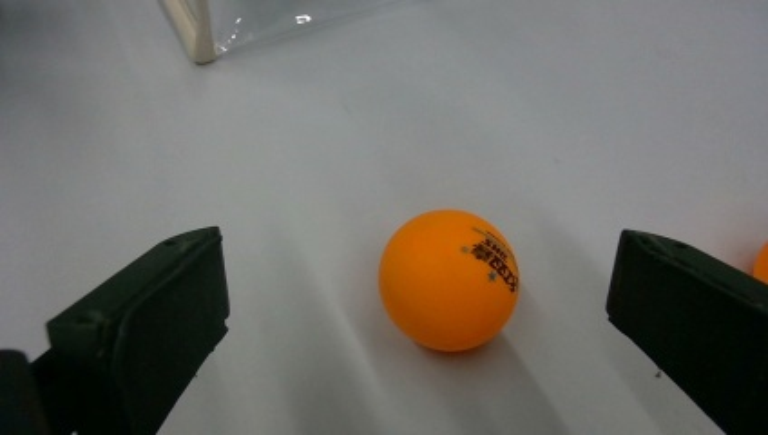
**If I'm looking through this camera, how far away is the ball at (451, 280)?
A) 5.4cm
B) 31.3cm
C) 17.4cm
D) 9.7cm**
D) 9.7cm

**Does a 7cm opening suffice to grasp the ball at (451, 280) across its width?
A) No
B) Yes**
B) Yes

